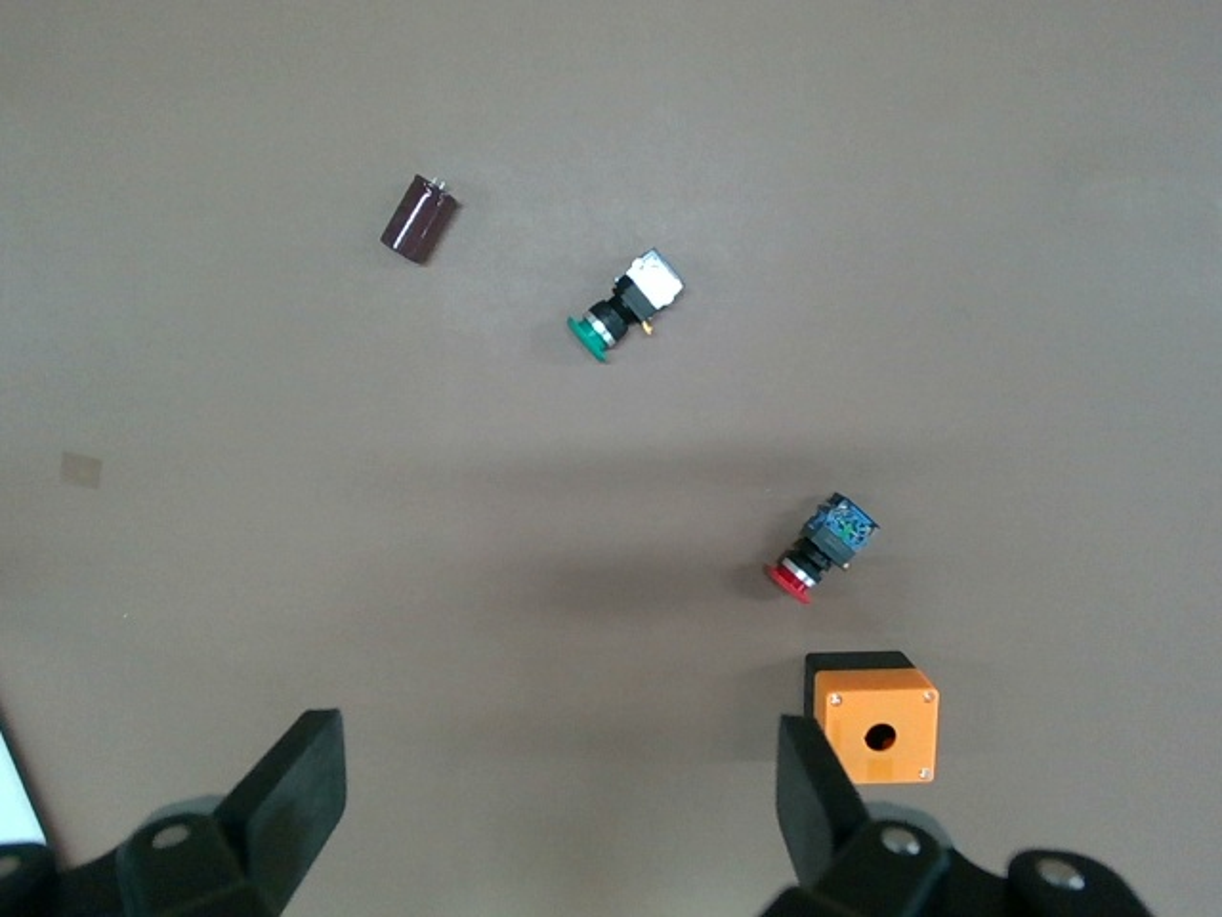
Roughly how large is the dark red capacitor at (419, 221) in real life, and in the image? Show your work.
Actual size ~ 5.4 cm
Opposite edges: (401, 253), (442, 182)
Apparent size = sqrt((442 - 401)**2 + (253 - 182)**2) = 82 px
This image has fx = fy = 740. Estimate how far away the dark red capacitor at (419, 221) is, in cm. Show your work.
Distance = focal length * actual size / apparent size = 740 * 5.4 / 82 = 48.7 cm
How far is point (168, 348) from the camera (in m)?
0.532
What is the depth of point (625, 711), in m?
0.578
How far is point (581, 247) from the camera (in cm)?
51.5
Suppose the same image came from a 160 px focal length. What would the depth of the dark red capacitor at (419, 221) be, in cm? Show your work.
Distance = focal length * actual size / apparent size = 160 * 5.4 / 82 = 10.5 cm
